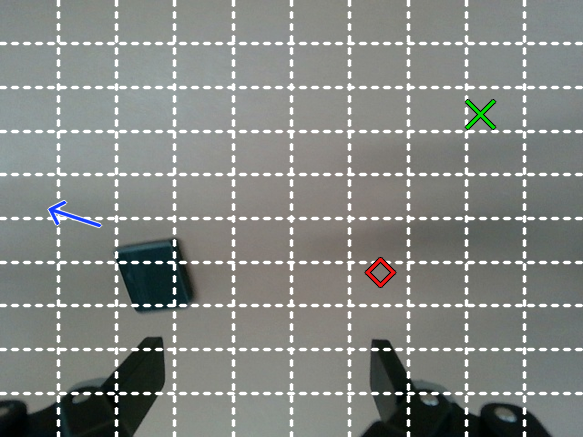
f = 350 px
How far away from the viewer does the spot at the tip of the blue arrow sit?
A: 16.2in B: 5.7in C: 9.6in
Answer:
A
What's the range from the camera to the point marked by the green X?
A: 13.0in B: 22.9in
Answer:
A
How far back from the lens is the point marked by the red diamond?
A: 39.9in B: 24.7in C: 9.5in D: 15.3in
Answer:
D
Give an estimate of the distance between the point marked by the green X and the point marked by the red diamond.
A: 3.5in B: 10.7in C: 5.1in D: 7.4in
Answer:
D
